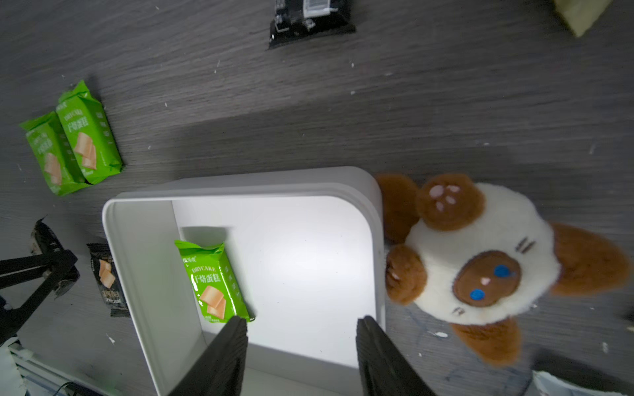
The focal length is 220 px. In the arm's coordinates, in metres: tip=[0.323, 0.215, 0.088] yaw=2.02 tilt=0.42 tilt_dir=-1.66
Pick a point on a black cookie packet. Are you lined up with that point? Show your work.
Black cookie packet: pixel (102, 263)
Going straight down, the gripper lands at: (345, 249)
Gap right in the image ≈ -0.260 m
Gap up in the image ≈ -0.052 m
Image right, in the arm's axes = (cos(yaw), sin(yaw)) = (cos(2.02), sin(2.02)) = (-0.434, 0.901)
Image up, in the arm's axes = (-sin(yaw), cos(yaw)) = (-0.901, -0.434)
Move = gap right · image right + gap up · image up = -0.260 · (-0.434, 0.901) + (-0.052) · (-0.901, -0.434) = (0.160, -0.212) m
New position = tip + move = (0.323, 0.215) + (0.160, -0.212) = (0.483, 0.003) m
Distance to move = √(0.160² + (-0.212)²) = 0.266 m
Lined up (within 0.02 m)? 0.266 ≥ 0.02, so no
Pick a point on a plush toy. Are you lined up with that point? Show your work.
Plush toy: pixel (478, 256)
Going straight down, the gripper lands at: (345, 249)
Gap right in the image ≈ 0.068 m
Gap up in the image ≈ 0.023 m (measured in the arm's xy plane; from this camera angle, the point appears below the landing spot)
Image right, in the arm's axes = (cos(yaw), sin(yaw)) = (cos(2.02), sin(2.02)) = (-0.434, 0.901)
Image up, in the arm's axes = (-sin(yaw), cos(yaw)) = (-0.901, -0.434)
Move = gap right · image right + gap up · image up = 0.068 · (-0.434, 0.901) + 0.023 · (-0.901, -0.434) = (-0.050, 0.051) m
New position = tip + move = (0.323, 0.215) + (-0.050, 0.051) = (0.273, 0.266) m
Distance to move = √((-0.050)² + 0.051²) = 0.071 m
Lined up (within 0.02 m)? 0.071 ≥ 0.02, so no
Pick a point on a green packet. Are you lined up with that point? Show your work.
Green packet: pixel (208, 267)
Going straight down, the gripper lands at: (345, 249)
Gap right in the image ≈ -0.110 m
Gap up in the image ≈ -0.026 m
Image right, in the arm's axes = (cos(yaw), sin(yaw)) = (cos(2.02), sin(2.02)) = (-0.434, 0.901)
Image up, in the arm's axes = (-sin(yaw), cos(yaw)) = (-0.901, -0.434)
Move = gap right · image right + gap up · image up = -0.110 · (-0.434, 0.901) + (-0.026) · (-0.901, -0.434) = (0.071, -0.088) m
New position = tip + move = (0.323, 0.215) + (0.071, -0.088) = (0.394, 0.127) m
Distance to move = √(0.071² + (-0.088)²) = 0.113 m
Lined up (within 0.02 m)? 0.113 ≥ 0.02, so no
